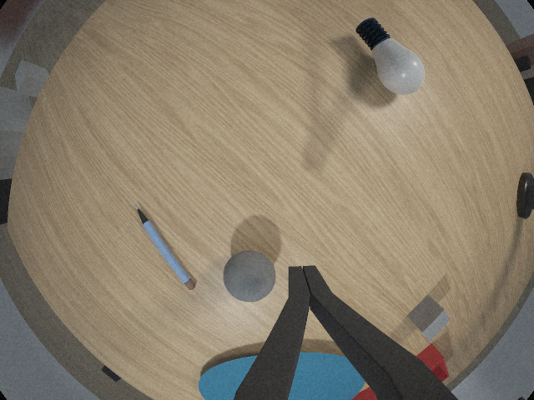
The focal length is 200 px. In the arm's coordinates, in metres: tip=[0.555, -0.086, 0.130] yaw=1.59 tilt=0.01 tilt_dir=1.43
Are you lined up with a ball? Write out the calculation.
Ball: at (249, 276)
Where the gripper would land: (290, 236)
Error right in the picture ≈ -0.032 m
Error up in the picture ≈ -0.016 m
Picture right, in the arm's axes = (cos(yaw), sin(yaw)) = (cos(1.59), sin(1.59)) = (-0.019, 1.000)
Picture up, in the arm's axes = (-sin(yaw), cos(yaw)) = (-1.000, -0.019)
Move = error right × picture right + error up × picture up = -0.032 × (-0.019, 1.000) + (-0.016) × (-1.000, -0.019) = (0.017, -0.032) m
Goal = tip + move = (0.555, -0.086) + (0.017, -0.032) = (0.572, -0.118) m
Distance to move = √(0.017² + (-0.032)²) = 0.036 m
Lined up (within 0.02 m)? 0.036 ≥ 0.02, so no
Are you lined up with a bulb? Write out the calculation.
Bulb: at (392, 59)
Where the gripper would land: (290, 236)
Error right in the picture ≈ 0.084 m
Error up in the picture ≈ 0.151 m
Picture right, in the arm's axes = (cos(yaw), sin(yaw)) = (cos(1.59), sin(1.59)) = (-0.019, 1.000)
Picture up, in the arm's axes = (-sin(yaw), cos(yaw)) = (-1.000, -0.019)
Move = error right × picture right + error up × picture up = 0.084 × (-0.019, 1.000) + 0.151 × (-1.000, -0.019) = (-0.153, 0.081) m
Goal = tip + move = (0.555, -0.086) + (-0.153, 0.081) = (0.402, -0.005) m
Distance to move = √((-0.153)² + 0.081²) = 0.173 m
Lined up (within 0.02 m)? 0.173 ≥ 0.02, so no
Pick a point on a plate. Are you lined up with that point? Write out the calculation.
Plate: at (307, 382)
Where the gripper would land: (290, 236)
Error right in the picture ≈ 0.034 m
Error up in the picture ≈ -0.225 m
Picture right, in the arm's axes = (cos(yaw), sin(yaw)) = (cos(1.59), sin(1.59)) = (-0.019, 1.000)
Picture up, in the arm's axes = (-sin(yaw), cos(yaw)) = (-1.000, -0.019)
Move = error right × picture right + error up × picture up = 0.034 × (-0.019, 1.000) + (-0.225) × (-1.000, -0.019) = (0.224, 0.038) m
Goal = tip + move = (0.555, -0.086) + (0.224, 0.038) = (0.779, -0.048) m
Distance to move = √(0.224² + 0.038²) = 0.227 m
Lined up (within 0.02 m)? 0.227 ≥ 0.02, so no
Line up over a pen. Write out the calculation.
Pen: at (165, 251)
Where the gripper would land: (290, 236)
Error right in the picture ≈ -0.114 m
Error up in the picture ≈ -0.014 m
Picture right, in the arm's axes = (cos(yaw), sin(yaw)) = (cos(1.59), sin(1.59)) = (-0.019, 1.000)
Picture up, in the arm's axes = (-sin(yaw), cos(yaw)) = (-1.000, -0.019)
Move = error right × picture right + error up × picture up = -0.114 × (-0.019, 1.000) + (-0.014) × (-1.000, -0.019) = (0.016, -0.114) m
Goal = tip + move = (0.555, -0.086) + (0.016, -0.114) = (0.571, -0.200) m
Distance to move = √(0.016² + (-0.114)²) = 0.115 m
Lined up before moving (within 0.02 m)? 0.115 ≥ 0.02, so no
